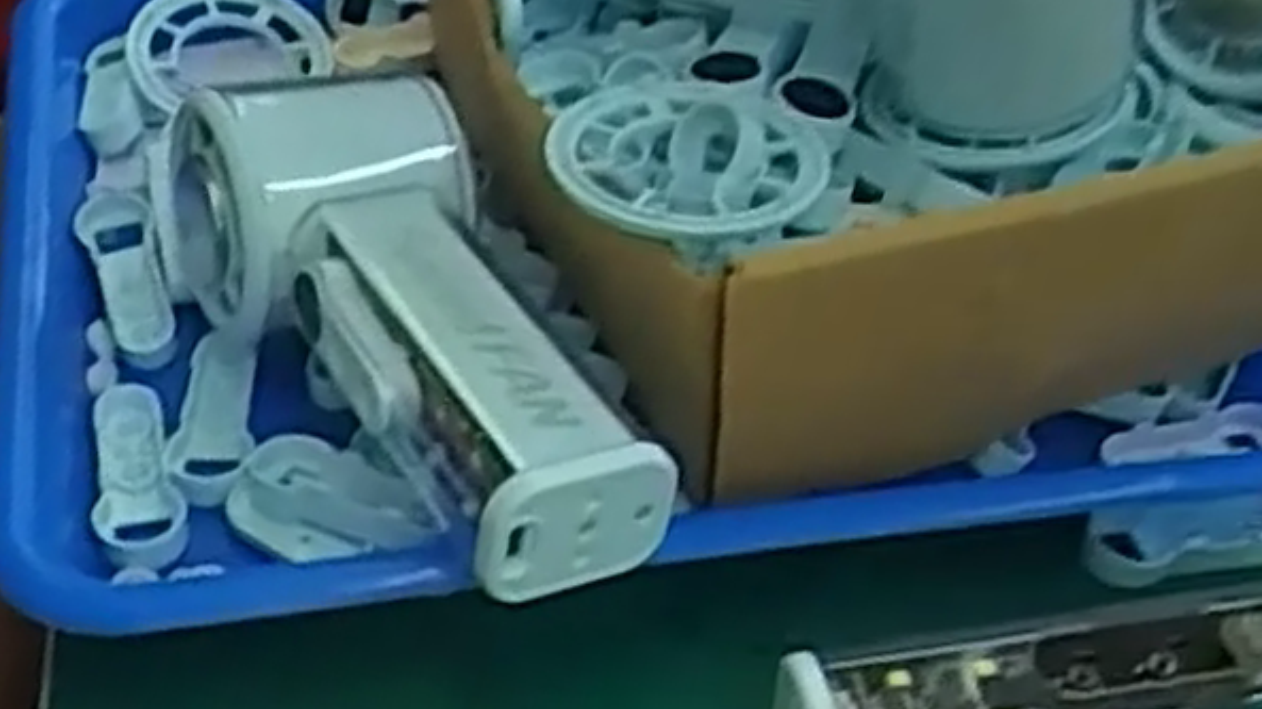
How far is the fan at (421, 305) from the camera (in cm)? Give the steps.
Endpoints: (247, 86), (562, 594)
Real size ≈ 13.0 cm
Size in pixels = √((562 - 247)² + (594 - 86)²) = 598 px
Focal length ≈ 1580 px
Depth = focal length · real size / size in pixels = 1580 · 13.0 / 598 = 34.3 cm
